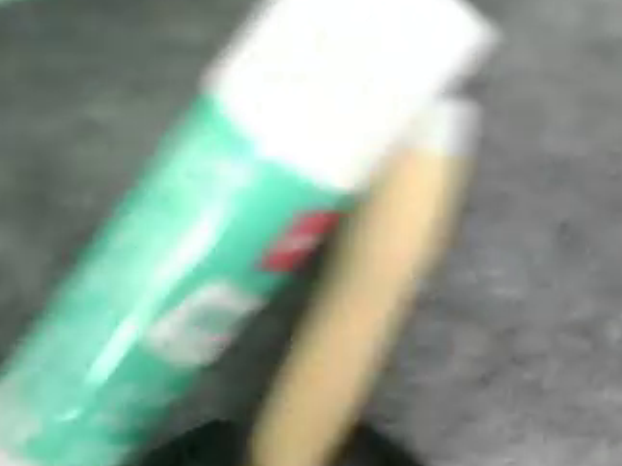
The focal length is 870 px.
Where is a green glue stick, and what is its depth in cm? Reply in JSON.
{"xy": [359, 35], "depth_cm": 9.1}
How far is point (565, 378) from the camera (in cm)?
12.2
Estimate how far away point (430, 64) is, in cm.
9.2
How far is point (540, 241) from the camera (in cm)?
11.4
